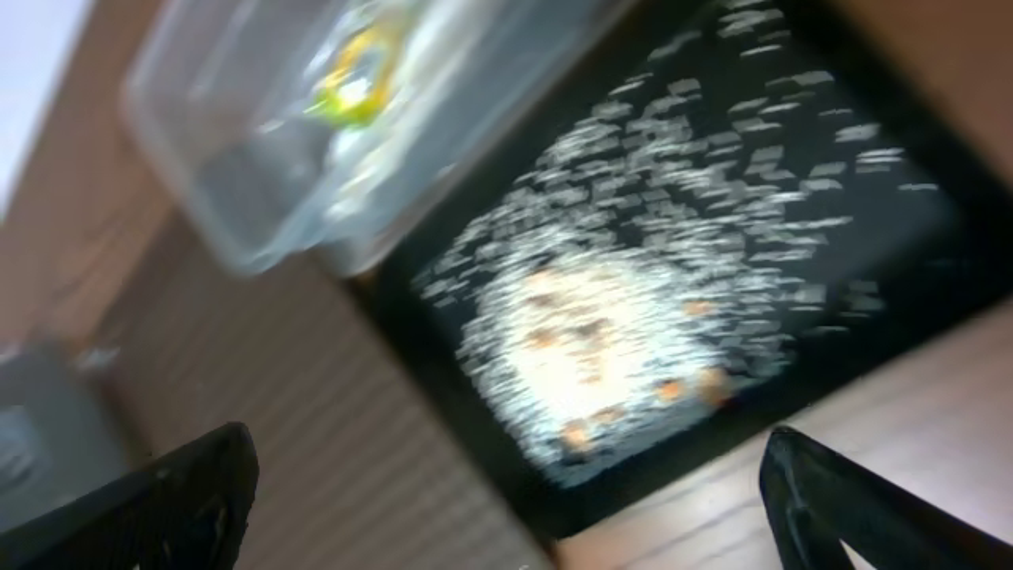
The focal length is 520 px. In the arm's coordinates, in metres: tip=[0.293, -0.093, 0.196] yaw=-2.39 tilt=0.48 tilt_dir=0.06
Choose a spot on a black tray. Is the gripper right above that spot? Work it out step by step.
Black tray: at (947, 277)
Where the gripper would land: (641, 304)
Error right in the image ~ 0.133 m
Error up in the image ~ 0.021 m
Image right, in the arm's axes = (cos(yaw), sin(yaw)) = (cos(-2.39), sin(-2.39)) = (-0.731, -0.683)
Image up, in the arm's axes = (-sin(yaw), cos(yaw)) = (0.683, -0.731)
Move = error right * image right + error up * image up = 0.133 * (-0.731, -0.683) + 0.021 * (0.683, -0.731) = (-0.083, -0.106) m
New position = tip + move = (0.293, -0.093) + (-0.083, -0.106) = (0.210, -0.199) m
Length of the move = sqrt((-0.083)**2 + (-0.106)**2) = 0.135 m
Lined up (within 0.02 m)? 0.135 >= 0.02, so no
